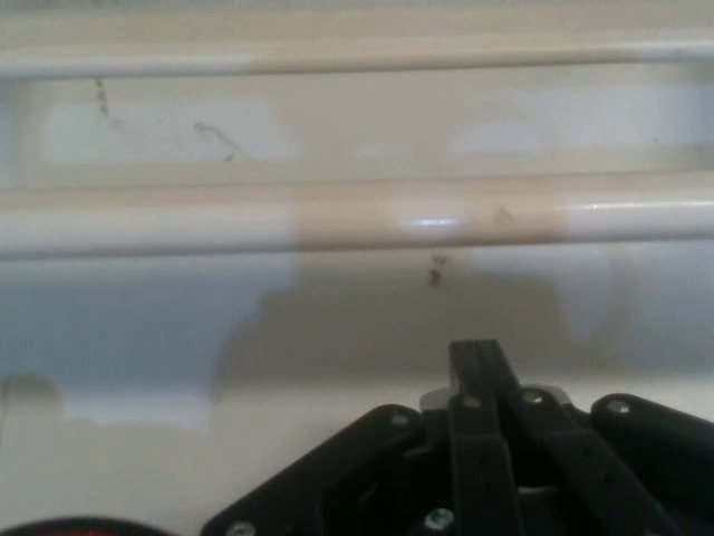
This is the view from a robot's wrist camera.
How much depth separates the surface at [676, 201] from the surface at [206, 112]?
Along the optical axis, the surface at [206, 112] is offset behind the surface at [676, 201] by 0.172 m.
If I'm looking through this camera, how far away is the surface at [292, 460]?
Measured from the camera, the surface at [292, 460] is 0.270 m away.
distance camera the surface at [221, 125]
The picture puts the surface at [221, 125] at a depth of 0.337 m.
Tell which is farther away: the surface at [263, 411] or the surface at [657, 411].
Between the surface at [263, 411] and the surface at [657, 411], the one lying at greater depth is the surface at [263, 411].
Work out how far the surface at [141, 294] is from the camera's viewpoint.
Relative to the camera, the surface at [141, 294] sits at a depth of 0.300 m.
